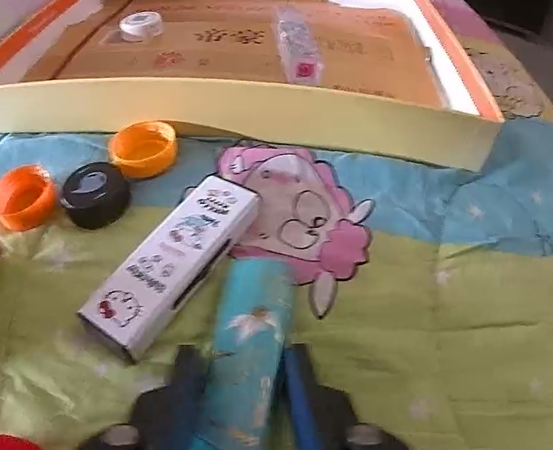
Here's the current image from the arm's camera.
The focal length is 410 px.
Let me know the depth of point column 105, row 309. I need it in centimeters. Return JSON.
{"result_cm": 12.2}
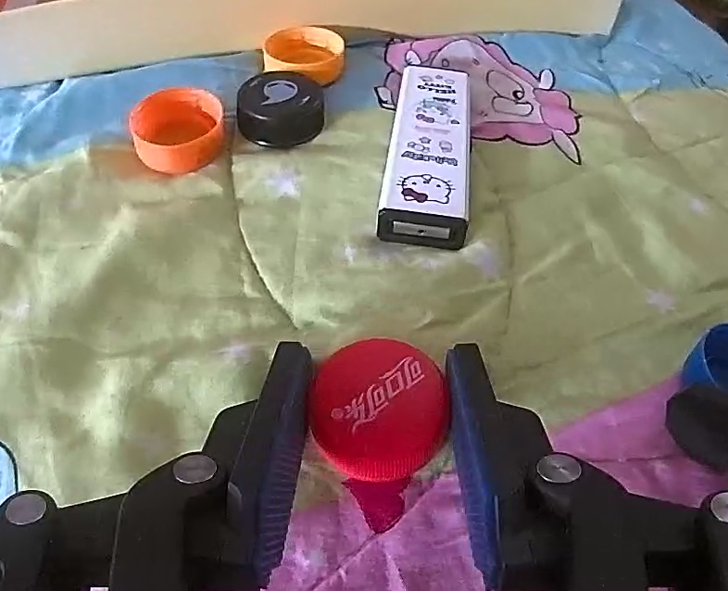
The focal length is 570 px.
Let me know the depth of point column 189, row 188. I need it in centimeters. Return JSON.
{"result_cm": 16.3}
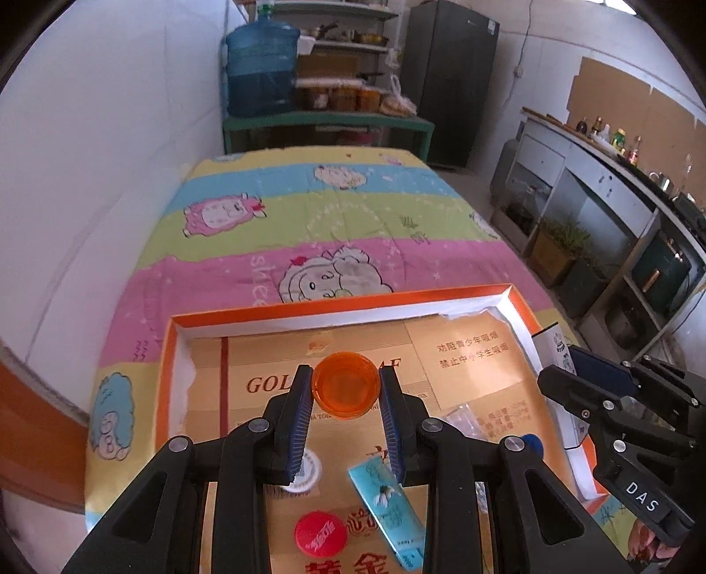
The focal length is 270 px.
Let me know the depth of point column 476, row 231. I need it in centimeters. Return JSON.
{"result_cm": 35.4}
